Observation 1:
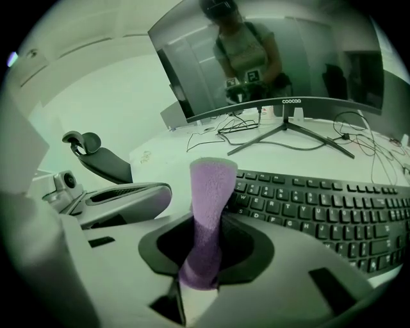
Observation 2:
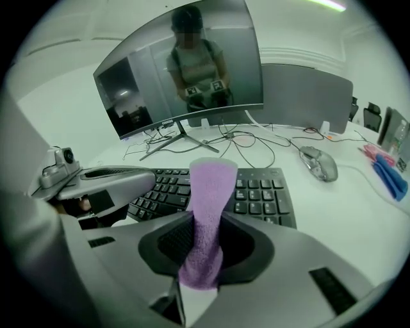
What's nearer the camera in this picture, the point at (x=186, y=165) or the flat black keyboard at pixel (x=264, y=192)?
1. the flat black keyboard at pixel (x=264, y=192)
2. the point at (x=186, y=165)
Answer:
1
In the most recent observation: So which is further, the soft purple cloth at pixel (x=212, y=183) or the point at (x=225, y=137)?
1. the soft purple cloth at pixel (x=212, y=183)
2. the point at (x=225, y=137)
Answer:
2
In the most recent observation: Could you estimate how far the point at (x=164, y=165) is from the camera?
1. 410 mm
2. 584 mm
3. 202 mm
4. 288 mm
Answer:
4
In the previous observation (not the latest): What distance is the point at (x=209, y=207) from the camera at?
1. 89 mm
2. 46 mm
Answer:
1
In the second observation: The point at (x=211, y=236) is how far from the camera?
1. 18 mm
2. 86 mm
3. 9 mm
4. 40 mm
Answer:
2
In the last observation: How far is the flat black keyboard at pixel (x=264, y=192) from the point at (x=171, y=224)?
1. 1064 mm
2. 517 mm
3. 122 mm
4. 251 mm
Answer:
3
